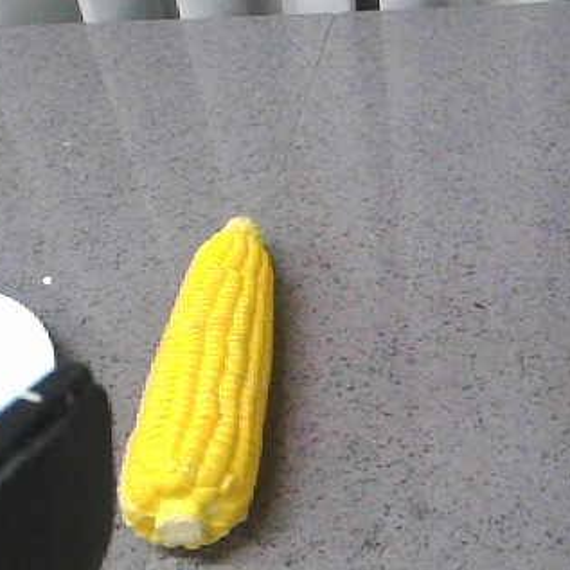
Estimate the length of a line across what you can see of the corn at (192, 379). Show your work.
Physical size ≈ 4.8 cm
Edges: (151, 371), (267, 394)
Size in the image = sqrt((267 - 151)^2 + (394 - 371)^2) = 118 px
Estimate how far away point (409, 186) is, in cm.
52.3
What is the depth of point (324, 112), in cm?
60.7
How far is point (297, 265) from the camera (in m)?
0.47
